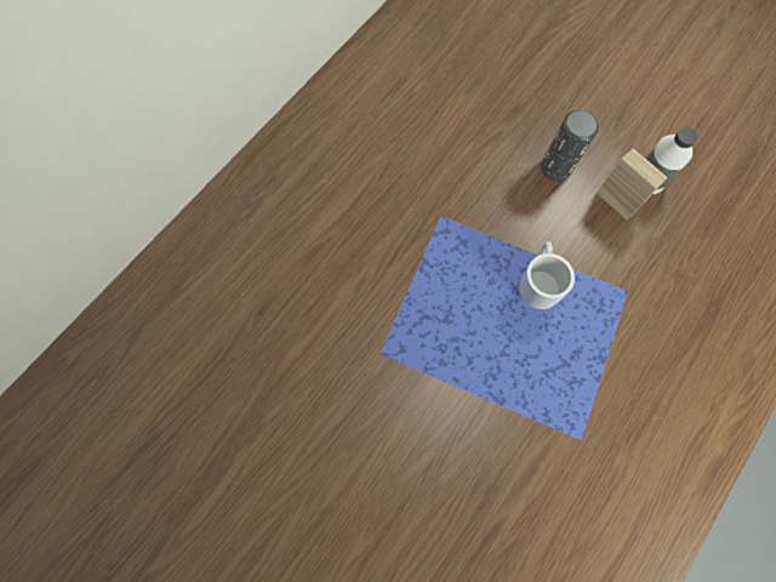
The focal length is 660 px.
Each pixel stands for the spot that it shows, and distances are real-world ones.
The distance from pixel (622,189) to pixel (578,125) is 13.6 centimeters.
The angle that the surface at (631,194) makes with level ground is 90 degrees.
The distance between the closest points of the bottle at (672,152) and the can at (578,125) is 10.7 centimeters.
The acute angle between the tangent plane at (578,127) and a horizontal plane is 1 degree.
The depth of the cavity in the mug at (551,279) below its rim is 5.6 centimeters.
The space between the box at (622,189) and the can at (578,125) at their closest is 5.2 centimeters.
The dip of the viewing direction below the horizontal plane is 70 degrees.
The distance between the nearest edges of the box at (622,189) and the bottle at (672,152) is 3.4 centimeters.
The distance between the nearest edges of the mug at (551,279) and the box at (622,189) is 14.8 centimeters.
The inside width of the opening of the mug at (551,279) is 6.1 centimeters.
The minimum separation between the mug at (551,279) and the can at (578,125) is 13.1 centimeters.
